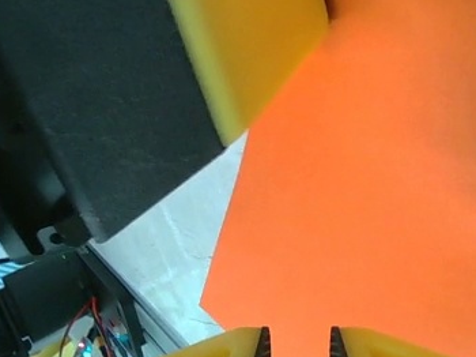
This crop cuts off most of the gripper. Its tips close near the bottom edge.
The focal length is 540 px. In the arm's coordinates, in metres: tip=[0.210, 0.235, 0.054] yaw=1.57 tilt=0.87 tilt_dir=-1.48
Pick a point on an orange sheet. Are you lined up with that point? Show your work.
Orange sheet: at (431, 180)
Going straight down, the gripper lands at: (458, 240)
Error right in the image ≈ -0.008 m
Error up in the image ≈ 0.012 m
Image right, in the arm's axes = (cos(yaw), sin(yaw)) = (cos(1.57), sin(1.57)) = (0.001, 1.000)
Image up, in the arm's axes = (-sin(yaw), cos(yaw)) = (-1.000, 0.001)
Move = error right · image right + error up · image up = -0.008 · (0.001, 1.000) + 0.012 · (-1.000, 0.001) = (-0.012, -0.008) m
Goal = tip + move = (0.210, 0.235) + (-0.012, -0.008) = (0.198, 0.227) m
Length of the move = √((-0.012)² + (-0.008)²) = 0.014 m
Lined up (within 0.02 m)? 0.014 < 0.02, so yes
